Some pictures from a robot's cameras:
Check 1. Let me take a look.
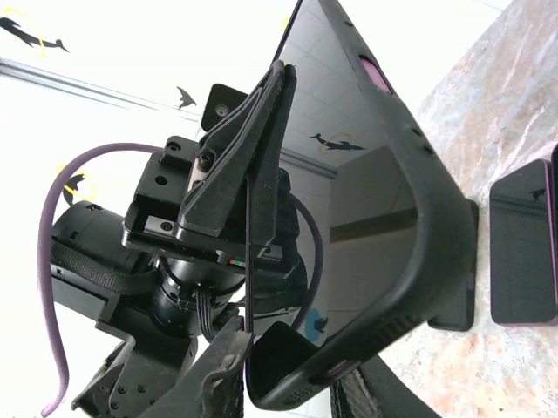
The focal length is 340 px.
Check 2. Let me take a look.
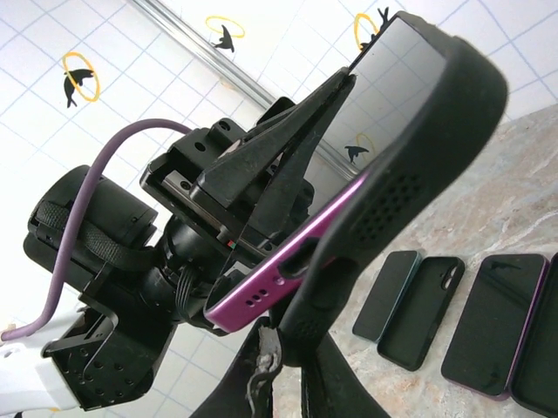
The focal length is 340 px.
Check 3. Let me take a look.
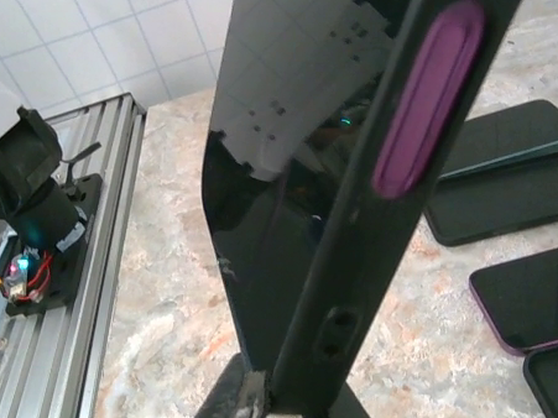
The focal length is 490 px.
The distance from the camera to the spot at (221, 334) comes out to 39 cm.
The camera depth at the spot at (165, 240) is 48 cm.
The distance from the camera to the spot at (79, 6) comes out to 67 cm.
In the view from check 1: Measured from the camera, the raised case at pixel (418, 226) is 6 cm away.
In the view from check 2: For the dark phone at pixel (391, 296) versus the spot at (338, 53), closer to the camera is the dark phone at pixel (391, 296).
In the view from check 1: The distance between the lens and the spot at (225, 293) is 21 cm.
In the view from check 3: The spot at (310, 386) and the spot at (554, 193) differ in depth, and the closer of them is the spot at (310, 386).
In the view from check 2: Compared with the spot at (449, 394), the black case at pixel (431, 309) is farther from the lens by 8 cm.
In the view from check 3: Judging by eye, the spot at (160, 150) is 62 cm from the camera.
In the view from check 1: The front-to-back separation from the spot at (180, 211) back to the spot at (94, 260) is 6 cm.
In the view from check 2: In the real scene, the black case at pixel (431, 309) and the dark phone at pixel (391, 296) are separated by 8 cm, point to point.
